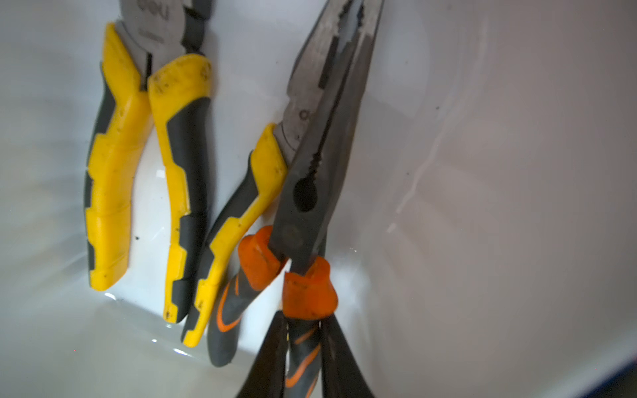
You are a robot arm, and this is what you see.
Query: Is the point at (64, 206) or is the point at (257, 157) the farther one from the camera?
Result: The point at (64, 206)
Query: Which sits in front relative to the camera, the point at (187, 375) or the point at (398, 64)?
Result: The point at (398, 64)
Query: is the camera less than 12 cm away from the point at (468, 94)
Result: Yes
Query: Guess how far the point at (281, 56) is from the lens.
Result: 7.9 cm
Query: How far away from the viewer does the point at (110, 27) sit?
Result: 7.4 cm
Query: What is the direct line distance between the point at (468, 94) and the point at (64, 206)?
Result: 18.1 cm
